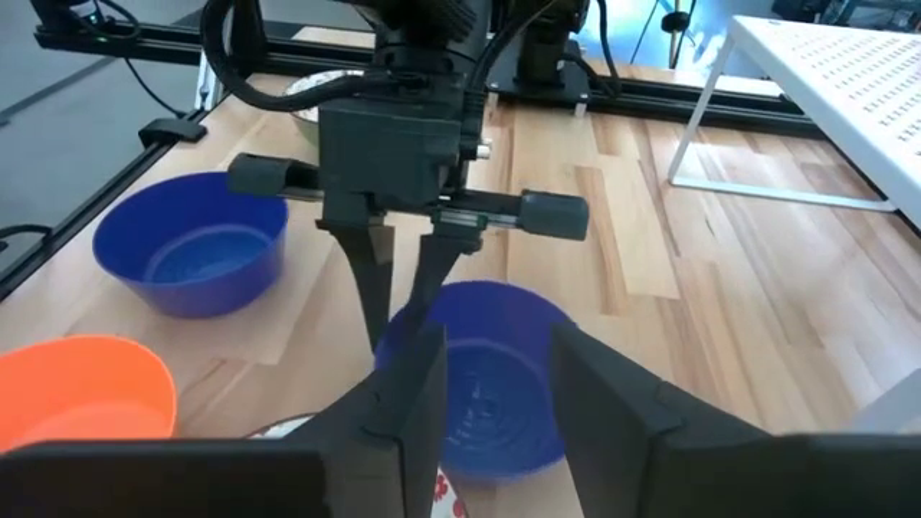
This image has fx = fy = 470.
<question>Would cropping away the left half of the photo leave the blue bowl located at [190, 238] in it?
(a) yes
(b) no</question>
<answer>(b) no</answer>
<question>In which direction, right or left, would the blue bowl located at [190, 238] travel across the frame if it were taken away from the middle?
(a) right
(b) left</question>
<answer>(b) left</answer>
<question>If the orange bowl located at [88, 389] were shoved to the left across the picture, would it head toward the middle or the edge?
(a) the edge
(b) the middle</question>
<answer>(a) the edge</answer>
